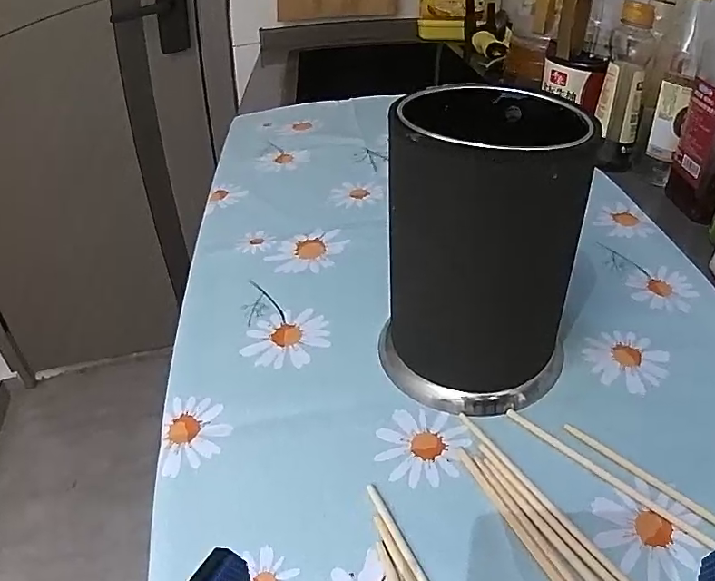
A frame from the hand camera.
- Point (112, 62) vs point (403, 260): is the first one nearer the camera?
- No.
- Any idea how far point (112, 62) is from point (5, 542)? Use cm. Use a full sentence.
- Point (5, 542) lies at a distance from point (112, 62) of about 123.1 centimetres.
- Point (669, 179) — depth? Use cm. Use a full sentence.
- The camera is separated from point (669, 179) by 53.2 centimetres.
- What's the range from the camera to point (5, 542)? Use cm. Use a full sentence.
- The distance between the lens and point (5, 542) is 121.2 centimetres.
